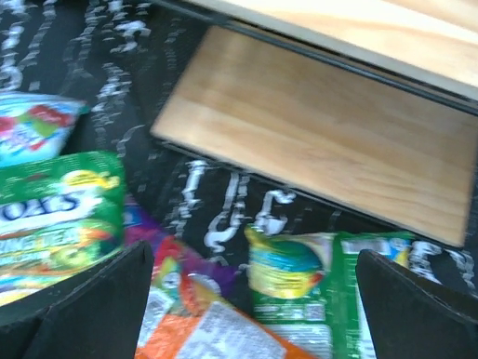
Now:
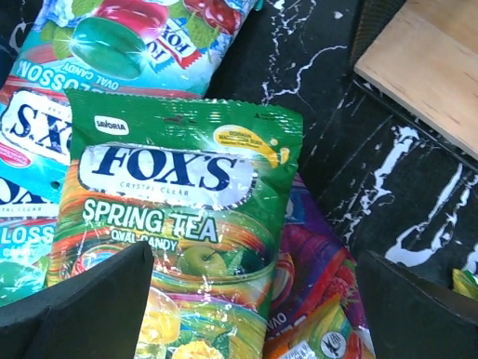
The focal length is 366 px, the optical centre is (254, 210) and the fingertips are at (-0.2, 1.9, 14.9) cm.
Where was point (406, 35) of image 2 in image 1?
[178, 110]
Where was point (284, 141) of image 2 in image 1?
[111, 172]
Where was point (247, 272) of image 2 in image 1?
[104, 255]
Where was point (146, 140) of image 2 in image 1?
[12, 199]
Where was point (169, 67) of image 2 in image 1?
[23, 152]
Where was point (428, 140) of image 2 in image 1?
[211, 164]
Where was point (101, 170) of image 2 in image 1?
out of view
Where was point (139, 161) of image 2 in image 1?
[9, 210]
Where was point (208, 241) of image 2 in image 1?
[71, 243]
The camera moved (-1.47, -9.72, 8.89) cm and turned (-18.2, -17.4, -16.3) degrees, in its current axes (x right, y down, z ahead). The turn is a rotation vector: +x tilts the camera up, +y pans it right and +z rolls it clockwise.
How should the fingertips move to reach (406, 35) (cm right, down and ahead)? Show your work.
In image 1: (178, 110)
Lens distortion: small
Without the rotation = (178, 110) rotated by (18.2, 17.4, 16.3) degrees = (341, -35)
Shift in y = -35 - 35 = -70 px
Pixels from centre = -35 - 210 = -245 px
Depth = (focal length · move down - pixels from centre · move ahead) / shift = (366 · (-9.72) - (-245) · 8.89) / (-70) = (-3557.52 - (-2178.05)) / (-70) = -1379.47 / (-70) = 19.7 cm
Right of the camera = (x - centre x) · depth / focal length = (406 - 254) · 19.7 / 366 = 8.2 cm
Down from the camera = (y - centre y) · depth / focal length = (35 - 210) · 19.7 / 366 = -9.4 cm
Offset = (right, down, depth) - fingertips = (8.2, -9.4, 19.7) - (-0.2, 1.9, 14.9) = (8.4, -11.3, 4.8) cm
Is that point where the fingertips would close? no
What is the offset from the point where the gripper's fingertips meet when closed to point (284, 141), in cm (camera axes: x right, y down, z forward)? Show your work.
In image 1: (111, 172)
Lens distortion: small
Without the rotation = (111, 172) rotated by (18.2, 17.4, 16.3) degrees = (254, 28)
Shift in y = 28 - 141 = -113 px
Pixels from centre = 28 - 210 = -182 px
Depth = (focal length · move down - pixels from centre · move ahead) / shift = (366 · (-9.72) - (-182) · 8.89) / (-113) = (-3557.52 - (-1617.98)) / (-113) = -1939.54 / (-113) = 17.2 cm
Right of the camera = (x - centre x) · depth / focal length = (284 - 254) · 17.2 / 366 = 1.4 cm
Down from the camera = (y - centre y) · depth / focal length = (141 - 210) · 17.2 / 366 = -3.2 cm
Offset = (right, down, depth) - fingertips = (1.4, -3.2, 17.2) - (-0.2, 1.9, 14.9) = (1.6, -5.1, 2.3) cm
Is that point where the fingertips would close? no
